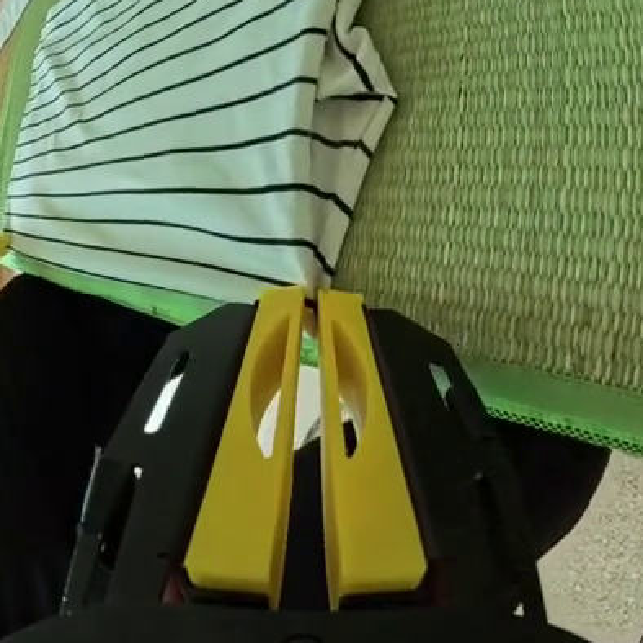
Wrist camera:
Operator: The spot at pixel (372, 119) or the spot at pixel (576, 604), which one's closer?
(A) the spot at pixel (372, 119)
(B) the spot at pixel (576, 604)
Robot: (A)
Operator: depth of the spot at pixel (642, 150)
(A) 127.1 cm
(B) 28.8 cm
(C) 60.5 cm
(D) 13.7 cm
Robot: (D)
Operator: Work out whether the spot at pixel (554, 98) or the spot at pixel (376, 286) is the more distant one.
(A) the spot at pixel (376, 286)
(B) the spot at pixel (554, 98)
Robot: (A)
